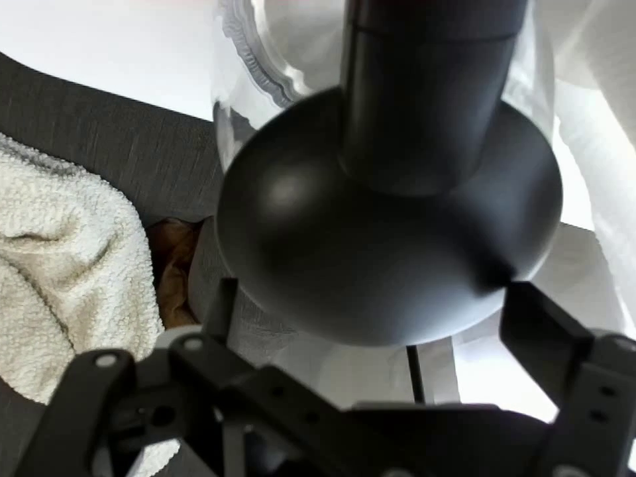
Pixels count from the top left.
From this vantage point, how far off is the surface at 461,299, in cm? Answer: 15.1
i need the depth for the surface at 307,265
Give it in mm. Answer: 144
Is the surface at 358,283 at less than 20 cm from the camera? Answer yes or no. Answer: Yes
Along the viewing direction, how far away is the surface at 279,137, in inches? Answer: 5.5
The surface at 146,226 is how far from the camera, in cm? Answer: 107.7
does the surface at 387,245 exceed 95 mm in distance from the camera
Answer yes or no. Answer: Yes
